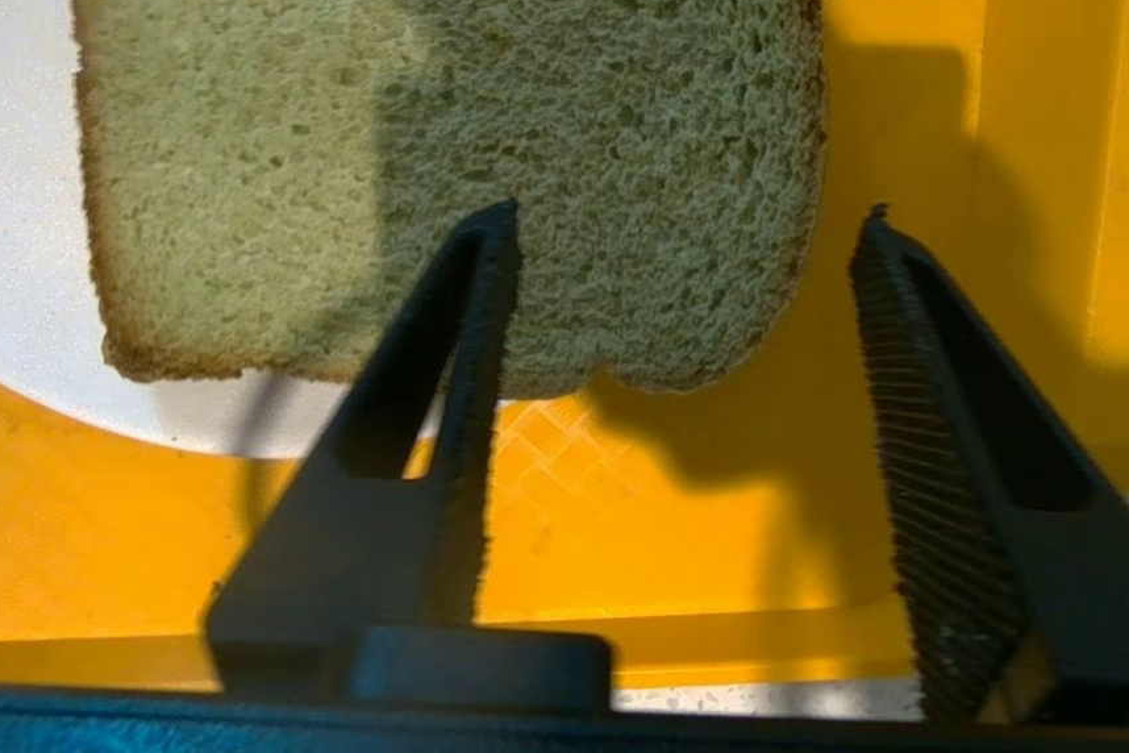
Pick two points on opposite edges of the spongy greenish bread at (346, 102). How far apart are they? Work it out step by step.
Real size ≈ 13.3 cm
Edges: (76, 102), (824, 102)
Size in pixels = 824 - 76 = 748 px
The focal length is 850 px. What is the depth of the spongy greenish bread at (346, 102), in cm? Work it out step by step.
Depth = focal length × real size / size in pixels = 850 × 13.3 / 748 = 15.1 cm
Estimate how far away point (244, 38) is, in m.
0.147
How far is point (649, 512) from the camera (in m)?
0.208
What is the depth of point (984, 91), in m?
0.182
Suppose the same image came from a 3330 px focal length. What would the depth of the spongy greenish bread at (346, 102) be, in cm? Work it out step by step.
Depth = focal length × real size / size in pixels = 3330 × 13.3 / 748 = 59.2 cm
